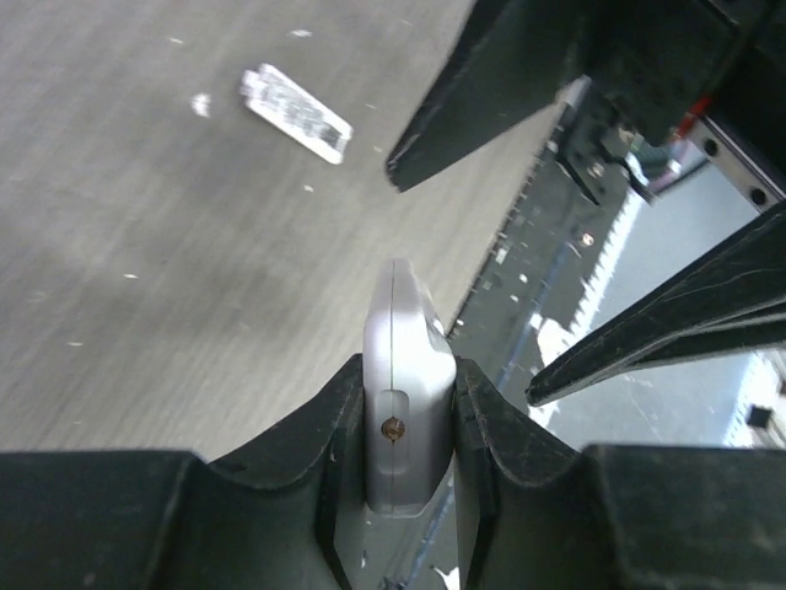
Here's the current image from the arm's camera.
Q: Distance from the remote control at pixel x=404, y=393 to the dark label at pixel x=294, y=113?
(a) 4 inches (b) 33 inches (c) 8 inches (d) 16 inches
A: (c) 8 inches
